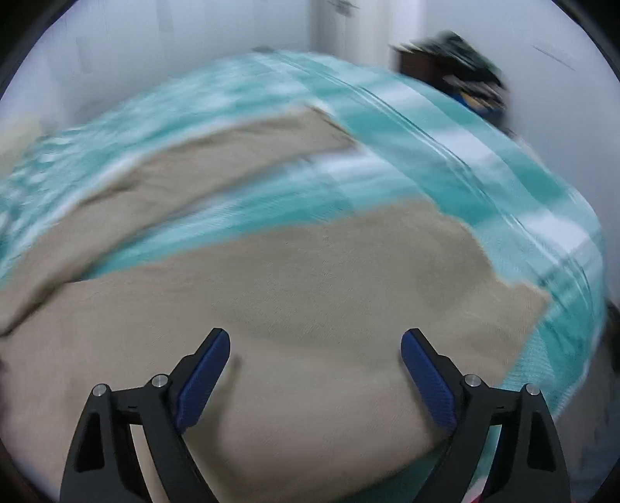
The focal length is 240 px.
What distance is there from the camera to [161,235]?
0.18 m

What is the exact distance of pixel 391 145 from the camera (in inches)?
9.76

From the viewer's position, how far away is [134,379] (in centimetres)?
10.5

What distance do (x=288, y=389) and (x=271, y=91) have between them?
1.715 feet

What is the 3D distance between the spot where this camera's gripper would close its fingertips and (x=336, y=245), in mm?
60

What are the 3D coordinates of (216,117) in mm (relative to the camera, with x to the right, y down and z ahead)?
(-173, -265, 338)

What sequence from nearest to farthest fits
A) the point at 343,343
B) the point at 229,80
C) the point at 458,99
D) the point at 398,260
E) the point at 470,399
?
the point at 470,399 → the point at 343,343 → the point at 398,260 → the point at 229,80 → the point at 458,99

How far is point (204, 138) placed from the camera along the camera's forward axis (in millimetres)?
290

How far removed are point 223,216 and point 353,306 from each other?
0.13 metres

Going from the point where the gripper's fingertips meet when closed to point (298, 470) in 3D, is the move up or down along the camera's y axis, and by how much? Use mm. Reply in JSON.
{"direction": "down", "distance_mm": 60}

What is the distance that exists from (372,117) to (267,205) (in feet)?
0.76

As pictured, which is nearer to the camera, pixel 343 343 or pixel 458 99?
pixel 343 343

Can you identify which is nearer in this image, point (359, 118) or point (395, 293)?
point (395, 293)

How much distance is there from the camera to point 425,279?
13.2 centimetres

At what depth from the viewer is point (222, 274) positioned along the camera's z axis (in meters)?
0.15

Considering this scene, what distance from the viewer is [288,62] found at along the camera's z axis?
2.175 feet

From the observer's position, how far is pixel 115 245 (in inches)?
7.21

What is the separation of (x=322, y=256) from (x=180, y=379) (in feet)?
0.37

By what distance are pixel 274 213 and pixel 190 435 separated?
0.546ft

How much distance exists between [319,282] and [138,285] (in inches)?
5.55

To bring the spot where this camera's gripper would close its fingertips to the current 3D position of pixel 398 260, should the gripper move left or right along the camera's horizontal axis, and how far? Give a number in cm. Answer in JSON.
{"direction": "right", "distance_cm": 5.2}

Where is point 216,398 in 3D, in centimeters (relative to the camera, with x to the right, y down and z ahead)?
(-5.1, 6.9, 10.4)

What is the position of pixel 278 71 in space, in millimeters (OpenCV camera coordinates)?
(-107, -591, 541)

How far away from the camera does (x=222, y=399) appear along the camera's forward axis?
10.3 cm

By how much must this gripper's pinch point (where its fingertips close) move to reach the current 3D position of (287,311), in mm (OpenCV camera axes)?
(-16, -11, 3)

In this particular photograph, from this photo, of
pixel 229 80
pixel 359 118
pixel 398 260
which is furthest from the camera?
pixel 229 80

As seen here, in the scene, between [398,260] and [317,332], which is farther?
[398,260]
